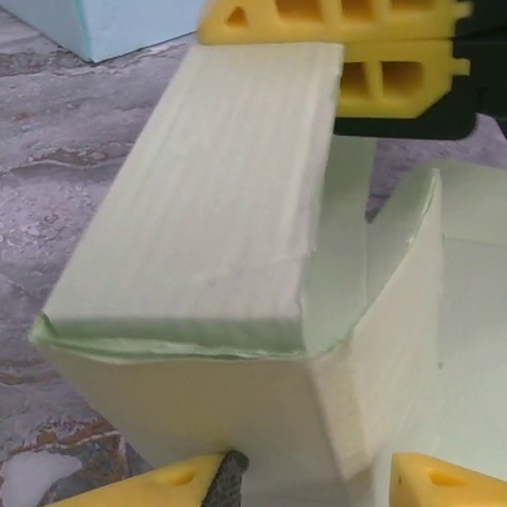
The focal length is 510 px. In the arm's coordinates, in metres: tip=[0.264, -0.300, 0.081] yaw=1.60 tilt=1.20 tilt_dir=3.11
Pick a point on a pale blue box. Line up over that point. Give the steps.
Pale blue box: at (104, 18)
Where the gripper would land: (310, 481)
Offset right in the image ≈ -0.113 m
Offset up in the image ≈ 0.267 m
Image right, in the arm's axes = (cos(yaw), sin(yaw)) = (cos(1.60), sin(1.60)) = (-0.029, 1.000)
Image up, in the arm's axes = (-sin(yaw), cos(yaw)) = (-1.000, -0.029)
Move = offset right · image right + offset up · image up = -0.113 · (-0.029, 1.000) + 0.267 · (-1.000, -0.029) = (-0.264, -0.121) m
Goal = tip + move = (0.264, -0.300) + (-0.264, -0.121) = (0.000, -0.421) m
Length of the move = √((-0.264)² + (-0.121)²) = 0.290 m
Lined up before moving (within 0.02 m)? 0.290 ≥ 0.02, so no
